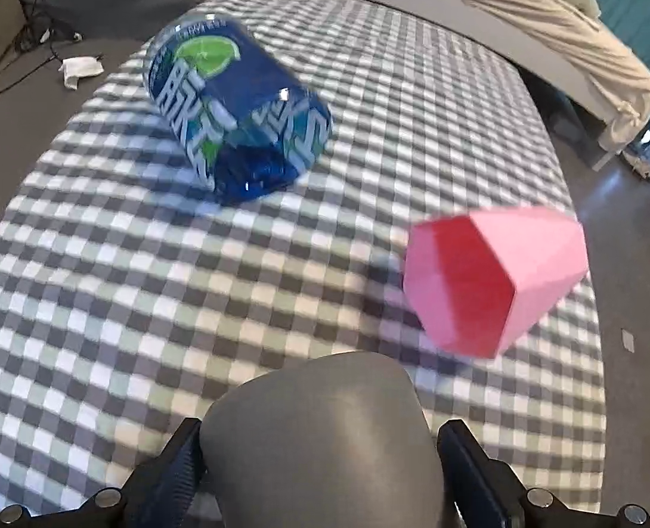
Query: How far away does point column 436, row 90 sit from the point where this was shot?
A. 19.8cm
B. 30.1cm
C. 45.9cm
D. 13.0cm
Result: B. 30.1cm
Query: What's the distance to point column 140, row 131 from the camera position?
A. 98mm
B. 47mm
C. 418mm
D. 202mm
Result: D. 202mm
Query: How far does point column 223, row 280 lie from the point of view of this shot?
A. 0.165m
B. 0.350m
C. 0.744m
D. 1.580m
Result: A. 0.165m
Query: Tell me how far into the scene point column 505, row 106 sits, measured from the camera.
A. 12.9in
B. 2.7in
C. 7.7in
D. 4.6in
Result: A. 12.9in
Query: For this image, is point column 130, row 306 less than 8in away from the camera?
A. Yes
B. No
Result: A. Yes
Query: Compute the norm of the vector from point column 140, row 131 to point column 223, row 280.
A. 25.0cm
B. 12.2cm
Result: B. 12.2cm
